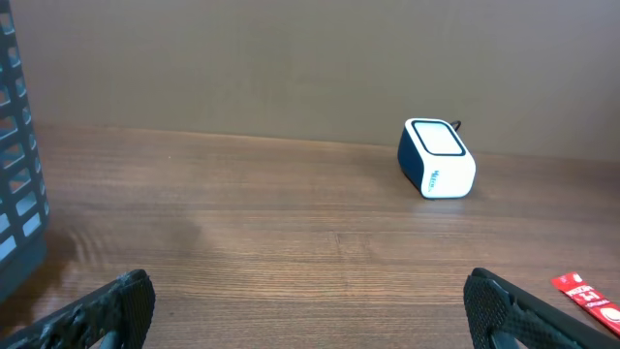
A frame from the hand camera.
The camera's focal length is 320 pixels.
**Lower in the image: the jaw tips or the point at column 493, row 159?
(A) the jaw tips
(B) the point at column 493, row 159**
(A) the jaw tips

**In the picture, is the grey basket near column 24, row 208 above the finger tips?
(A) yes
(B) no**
(A) yes

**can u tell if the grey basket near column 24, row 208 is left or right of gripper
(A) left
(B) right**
(A) left

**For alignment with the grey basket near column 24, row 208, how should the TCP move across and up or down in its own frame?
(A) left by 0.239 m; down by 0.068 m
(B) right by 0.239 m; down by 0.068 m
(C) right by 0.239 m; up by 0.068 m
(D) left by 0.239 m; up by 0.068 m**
(A) left by 0.239 m; down by 0.068 m

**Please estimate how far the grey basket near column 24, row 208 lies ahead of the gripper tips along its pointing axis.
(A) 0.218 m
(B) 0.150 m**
(B) 0.150 m

